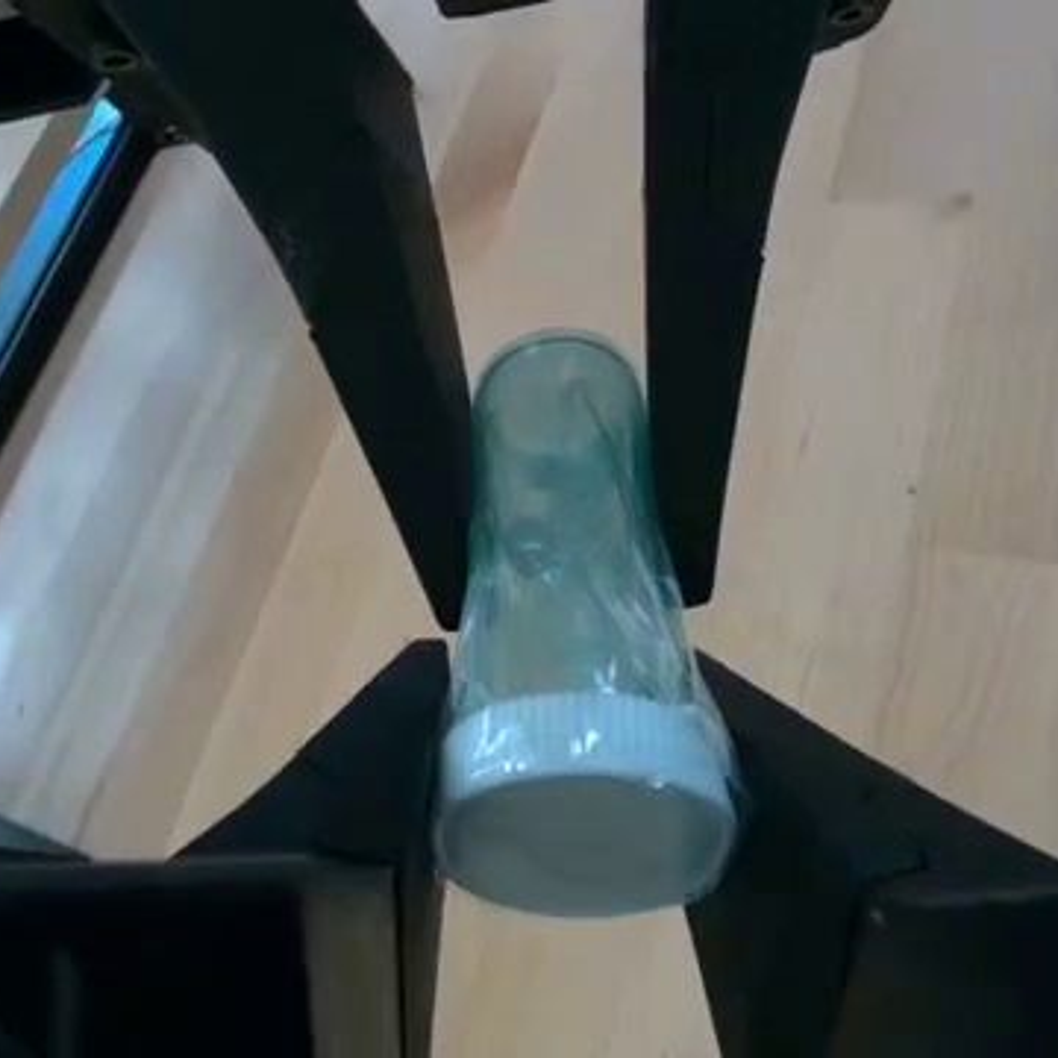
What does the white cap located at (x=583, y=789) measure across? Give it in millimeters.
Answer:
24 millimeters
